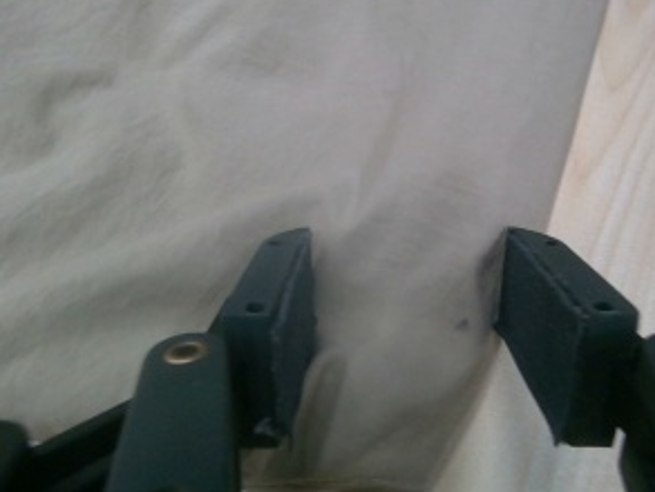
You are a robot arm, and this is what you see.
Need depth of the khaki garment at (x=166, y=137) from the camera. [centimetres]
13.5 centimetres.
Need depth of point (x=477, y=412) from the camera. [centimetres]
9.4 centimetres.
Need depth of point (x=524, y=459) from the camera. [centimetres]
10.6 centimetres.
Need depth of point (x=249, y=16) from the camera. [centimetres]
16.4 centimetres.
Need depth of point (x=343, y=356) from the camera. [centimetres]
9.6 centimetres.
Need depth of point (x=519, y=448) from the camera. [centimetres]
10.4 centimetres.
